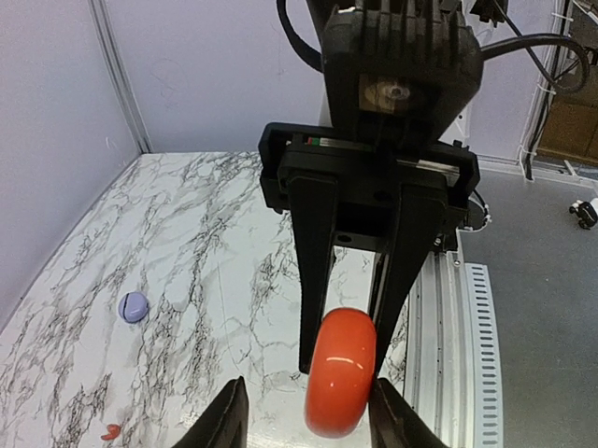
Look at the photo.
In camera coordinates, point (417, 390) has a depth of 0.320 m.
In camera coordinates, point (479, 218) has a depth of 0.506 m.
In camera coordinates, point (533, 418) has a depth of 0.265 m.
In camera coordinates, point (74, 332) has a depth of 0.403 m.
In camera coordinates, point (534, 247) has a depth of 0.447 m.
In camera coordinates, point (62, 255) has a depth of 0.535 m.
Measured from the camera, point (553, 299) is 0.373 m away.
